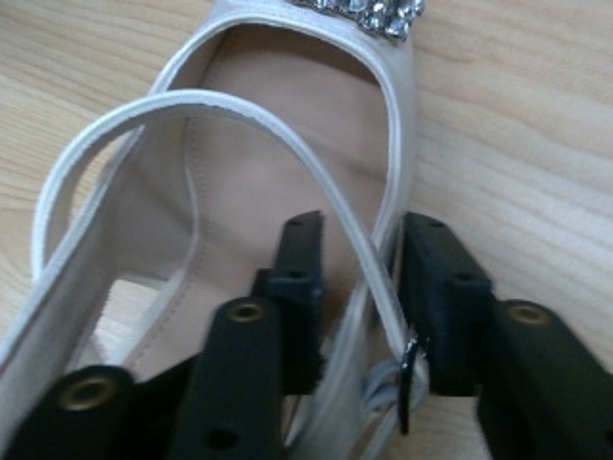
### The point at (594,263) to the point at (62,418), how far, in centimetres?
14.6

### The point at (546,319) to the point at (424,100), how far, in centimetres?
10.3

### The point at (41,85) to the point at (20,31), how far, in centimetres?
3.0

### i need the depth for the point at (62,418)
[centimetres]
5.4

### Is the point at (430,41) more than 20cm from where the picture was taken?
No.

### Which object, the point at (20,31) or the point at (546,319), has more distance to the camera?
point at (20,31)

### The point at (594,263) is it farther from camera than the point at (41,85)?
No.

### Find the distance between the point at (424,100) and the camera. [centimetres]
15.1

